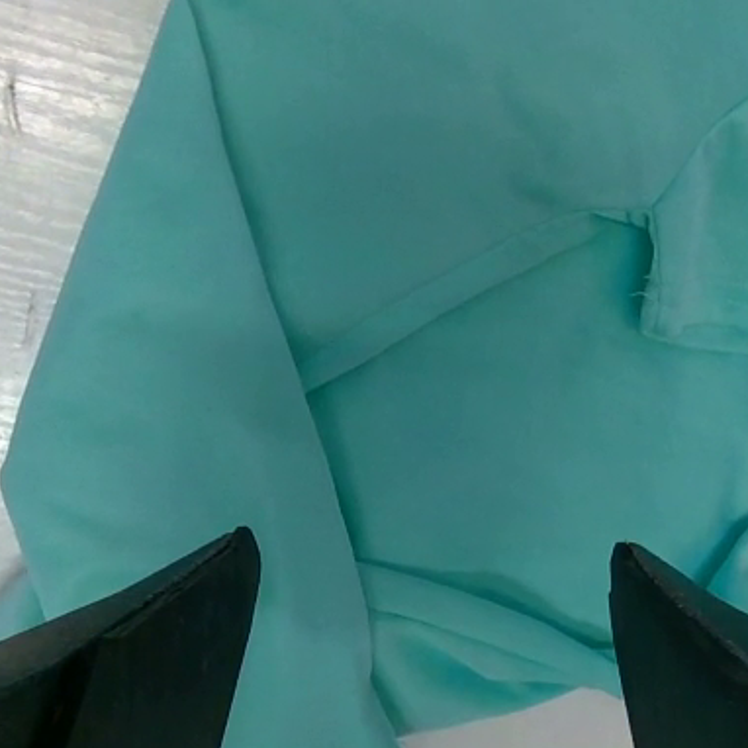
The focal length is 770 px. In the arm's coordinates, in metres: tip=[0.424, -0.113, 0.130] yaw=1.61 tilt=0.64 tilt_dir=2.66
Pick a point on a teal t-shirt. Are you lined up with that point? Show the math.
Teal t-shirt: pixel (461, 292)
Where the gripper would land if lowered vertically: (328, 411)
Error right in the image ~ 0.045 m
Error up in the image ~ 0.036 m
Image right, in the arm's axes = (cos(yaw), sin(yaw)) = (cos(1.61), sin(1.61)) = (-0.039, 0.999)
Image up, in the arm's axes = (-sin(yaw), cos(yaw)) = (-0.999, -0.039)
Move = error right * image right + error up * image up = 0.045 * (-0.039, 0.999) + 0.036 * (-0.999, -0.039) = (-0.038, 0.044) m
Target = tip + move = (0.424, -0.113) + (-0.038, 0.044) = (0.386, -0.069) m
Distance to move = sqrt((-0.038)**2 + 0.044**2) = 0.058 m
Lined up (within 0.02 m)? 0.058 >= 0.02, so no
